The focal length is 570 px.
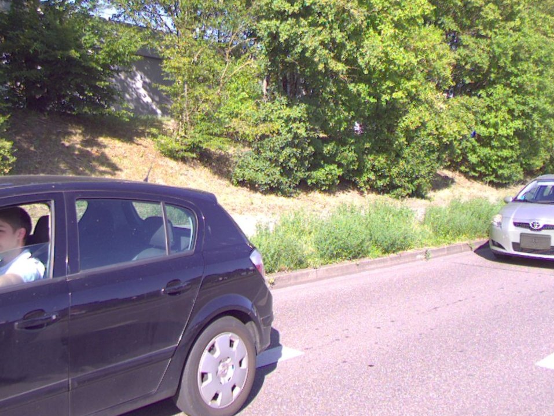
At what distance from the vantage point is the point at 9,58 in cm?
1425

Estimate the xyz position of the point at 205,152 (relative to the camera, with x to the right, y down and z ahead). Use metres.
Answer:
(-2.10, -1.58, 16.67)

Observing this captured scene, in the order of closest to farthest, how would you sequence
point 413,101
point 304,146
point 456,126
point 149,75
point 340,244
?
point 340,244 < point 304,146 < point 413,101 < point 456,126 < point 149,75

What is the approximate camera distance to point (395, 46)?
49.7ft

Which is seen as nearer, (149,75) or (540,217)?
(540,217)

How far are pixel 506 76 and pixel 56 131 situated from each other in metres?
19.6

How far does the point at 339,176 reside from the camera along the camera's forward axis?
773 inches

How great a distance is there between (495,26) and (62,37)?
20.0 meters

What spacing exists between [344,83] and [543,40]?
11803 mm

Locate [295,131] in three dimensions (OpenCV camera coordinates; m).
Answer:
(0.45, -1.90, 15.13)

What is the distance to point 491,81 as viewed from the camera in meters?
26.5

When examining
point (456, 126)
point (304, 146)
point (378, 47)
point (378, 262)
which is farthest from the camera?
point (456, 126)

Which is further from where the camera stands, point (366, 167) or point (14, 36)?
point (366, 167)

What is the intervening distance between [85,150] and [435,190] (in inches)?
526

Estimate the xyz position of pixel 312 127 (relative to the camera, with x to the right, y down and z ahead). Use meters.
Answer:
(0.91, -2.13, 15.93)

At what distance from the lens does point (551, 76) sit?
995 inches

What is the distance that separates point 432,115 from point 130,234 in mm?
16695

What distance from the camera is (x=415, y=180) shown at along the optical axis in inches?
792

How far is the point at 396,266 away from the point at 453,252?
2261 millimetres

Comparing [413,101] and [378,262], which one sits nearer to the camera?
[378,262]

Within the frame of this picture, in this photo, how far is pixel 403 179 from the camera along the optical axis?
64.2 ft

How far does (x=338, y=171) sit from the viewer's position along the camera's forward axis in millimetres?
17164

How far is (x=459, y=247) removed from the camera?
1170 centimetres
